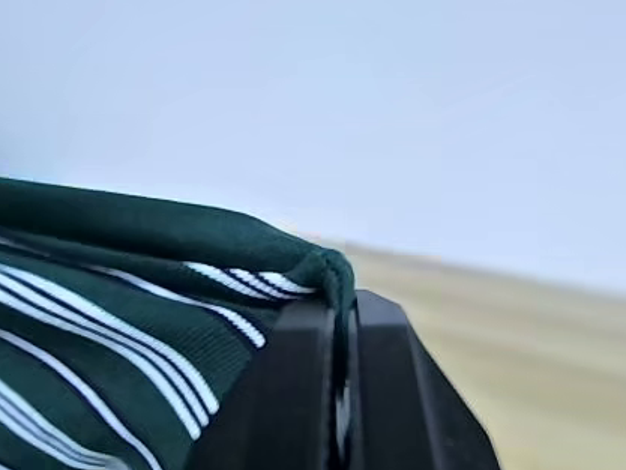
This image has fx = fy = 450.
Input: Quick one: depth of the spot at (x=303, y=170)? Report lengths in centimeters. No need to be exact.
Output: Maybe 77 centimeters.
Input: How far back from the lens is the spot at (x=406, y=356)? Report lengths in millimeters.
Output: I'd estimate 69 millimeters.
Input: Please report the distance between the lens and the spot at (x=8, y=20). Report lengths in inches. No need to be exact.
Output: It's roughly 37 inches from the lens.
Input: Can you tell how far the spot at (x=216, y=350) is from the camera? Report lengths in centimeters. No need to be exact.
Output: I'd say 10 centimeters.
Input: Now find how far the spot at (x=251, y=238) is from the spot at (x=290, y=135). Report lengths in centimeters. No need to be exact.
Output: approx 69 centimeters
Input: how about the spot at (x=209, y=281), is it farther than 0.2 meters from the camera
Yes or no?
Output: no
